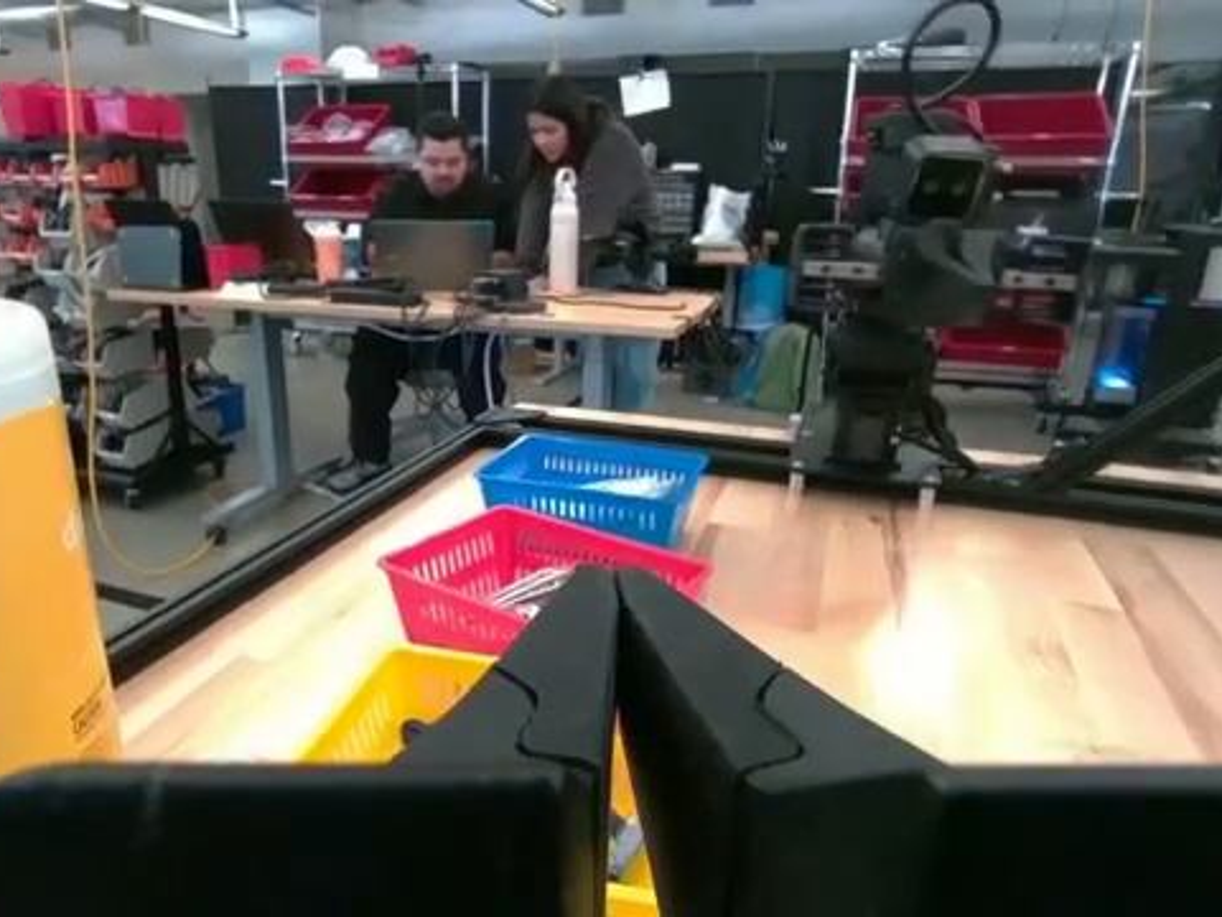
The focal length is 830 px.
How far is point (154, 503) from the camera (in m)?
2.97
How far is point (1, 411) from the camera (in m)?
0.24
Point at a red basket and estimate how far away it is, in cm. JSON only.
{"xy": [362, 113], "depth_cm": 443.5}
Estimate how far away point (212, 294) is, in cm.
270.3
